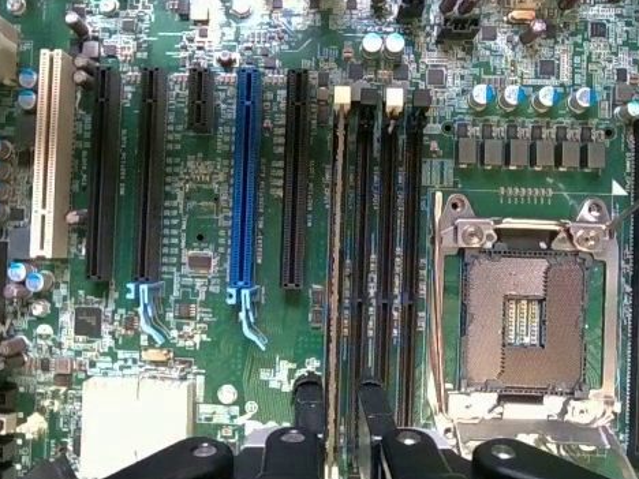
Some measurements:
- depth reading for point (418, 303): 22.4 cm
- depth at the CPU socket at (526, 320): 22.4 cm
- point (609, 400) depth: 22.4 cm
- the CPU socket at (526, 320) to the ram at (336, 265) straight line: 8.1 cm
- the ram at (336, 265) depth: 22.2 cm
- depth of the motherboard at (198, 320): 22.6 cm
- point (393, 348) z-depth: 22.3 cm
